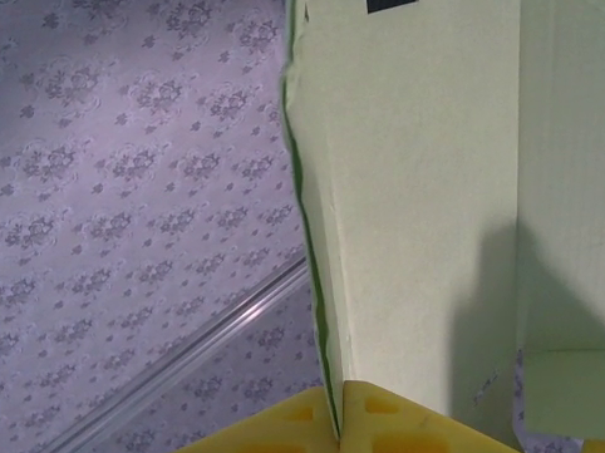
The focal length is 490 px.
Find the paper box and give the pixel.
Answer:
[433, 151]

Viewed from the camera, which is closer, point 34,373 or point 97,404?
point 34,373

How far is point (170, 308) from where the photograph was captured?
2.509 feet

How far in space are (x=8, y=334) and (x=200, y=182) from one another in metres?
0.29

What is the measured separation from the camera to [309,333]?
0.83 metres

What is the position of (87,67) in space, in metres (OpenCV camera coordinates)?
(-0.202, -0.150, 0.472)

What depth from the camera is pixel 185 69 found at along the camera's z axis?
1.738 ft

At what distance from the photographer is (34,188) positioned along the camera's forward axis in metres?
0.52

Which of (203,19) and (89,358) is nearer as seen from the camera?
(203,19)

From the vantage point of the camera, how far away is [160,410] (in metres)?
0.81

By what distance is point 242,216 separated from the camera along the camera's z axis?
0.73 m

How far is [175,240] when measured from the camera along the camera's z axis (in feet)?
2.24

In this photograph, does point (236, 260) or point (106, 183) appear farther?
point (236, 260)

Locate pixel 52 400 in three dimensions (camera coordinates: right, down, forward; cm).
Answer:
(-36.5, 25.5, 73.6)

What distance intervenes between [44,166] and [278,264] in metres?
0.43

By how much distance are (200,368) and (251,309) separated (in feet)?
0.43

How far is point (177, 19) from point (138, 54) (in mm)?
52

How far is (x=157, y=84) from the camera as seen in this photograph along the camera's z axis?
1.718 ft
